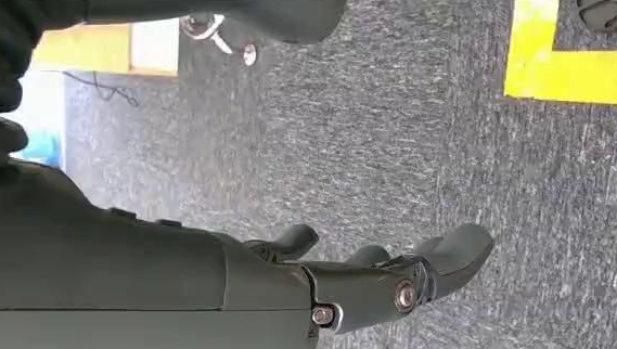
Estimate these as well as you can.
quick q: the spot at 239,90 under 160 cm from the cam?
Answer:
Yes
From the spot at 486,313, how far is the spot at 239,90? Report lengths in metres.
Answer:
0.739 m
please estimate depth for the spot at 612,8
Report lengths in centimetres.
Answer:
47.5 cm
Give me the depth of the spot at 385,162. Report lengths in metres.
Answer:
0.744 m
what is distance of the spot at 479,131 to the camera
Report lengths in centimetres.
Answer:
61.0 cm
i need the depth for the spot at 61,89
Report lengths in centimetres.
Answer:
228.3 cm
